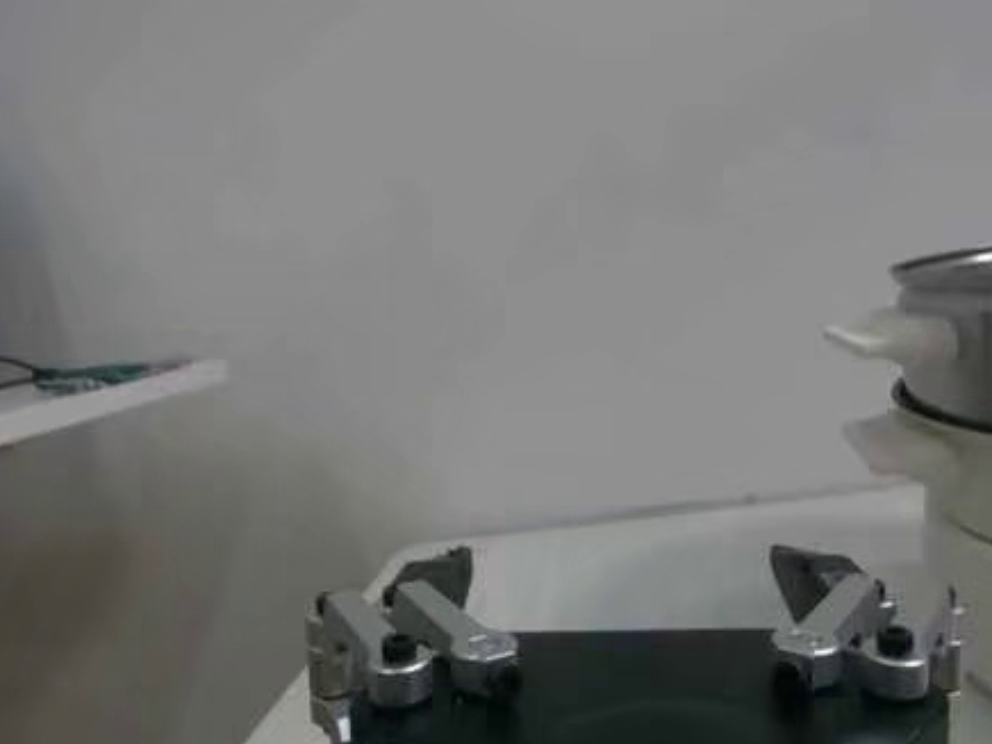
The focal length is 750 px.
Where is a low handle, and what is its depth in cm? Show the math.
Position in the image: (893, 335)
Opposite edges: (844, 325), (957, 349)
Size in pixels = √((957 − 844)² + (349 − 325)²) = 116 px
Real size ≈ 6.0 cm
Depth = focal length × real size ÷ size in pixels = 750 × 6.0 ÷ 116 = 38.8 cm
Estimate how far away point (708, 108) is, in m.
0.674
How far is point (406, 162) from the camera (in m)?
0.708
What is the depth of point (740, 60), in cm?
66.4
